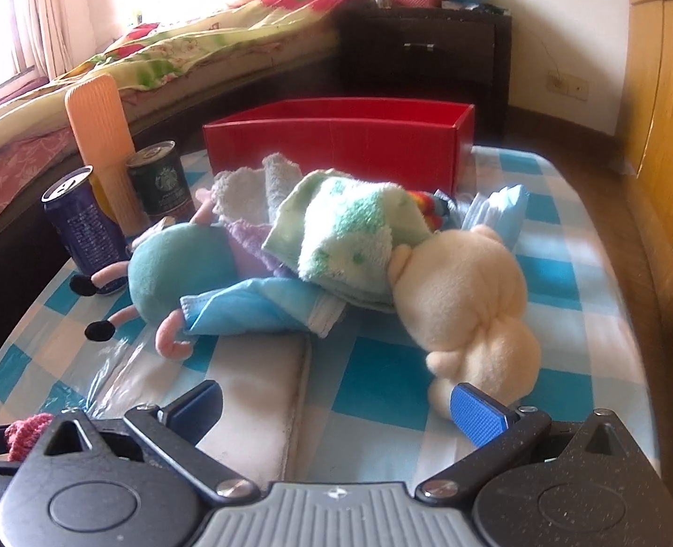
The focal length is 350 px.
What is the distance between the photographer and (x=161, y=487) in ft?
0.161

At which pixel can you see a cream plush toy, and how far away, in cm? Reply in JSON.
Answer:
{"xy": [465, 297], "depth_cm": 15.4}

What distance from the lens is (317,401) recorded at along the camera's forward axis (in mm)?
189

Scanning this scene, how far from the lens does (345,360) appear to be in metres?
0.208

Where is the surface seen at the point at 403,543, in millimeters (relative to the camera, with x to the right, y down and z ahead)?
(10, 40, 40)

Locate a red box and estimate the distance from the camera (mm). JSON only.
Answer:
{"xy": [338, 137], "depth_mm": 306}

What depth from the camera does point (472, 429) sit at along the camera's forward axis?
10.4 cm

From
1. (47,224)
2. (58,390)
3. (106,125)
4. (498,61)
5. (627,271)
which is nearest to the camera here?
(58,390)

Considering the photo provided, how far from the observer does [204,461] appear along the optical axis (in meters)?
0.062

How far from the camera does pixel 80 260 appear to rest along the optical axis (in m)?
0.241

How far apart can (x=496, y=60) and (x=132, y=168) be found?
3.097 feet

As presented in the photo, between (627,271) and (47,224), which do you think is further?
(627,271)

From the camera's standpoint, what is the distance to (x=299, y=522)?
45 millimetres

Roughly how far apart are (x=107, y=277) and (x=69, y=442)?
0.542 feet

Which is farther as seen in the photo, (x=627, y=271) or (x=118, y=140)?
(x=627, y=271)

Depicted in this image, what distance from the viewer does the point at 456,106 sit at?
0.391 m

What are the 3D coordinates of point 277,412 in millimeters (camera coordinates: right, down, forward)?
(-30, 70, 166)

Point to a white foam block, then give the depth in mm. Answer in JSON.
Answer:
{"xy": [259, 400], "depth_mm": 172}

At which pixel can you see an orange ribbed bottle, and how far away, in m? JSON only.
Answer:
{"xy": [99, 133], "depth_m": 0.261}

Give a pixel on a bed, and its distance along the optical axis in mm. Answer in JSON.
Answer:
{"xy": [146, 57], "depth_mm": 499}

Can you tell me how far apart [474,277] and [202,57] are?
2.242ft

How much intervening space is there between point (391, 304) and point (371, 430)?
0.073m

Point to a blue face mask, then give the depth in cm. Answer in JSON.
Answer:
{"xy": [250, 311], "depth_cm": 17.5}
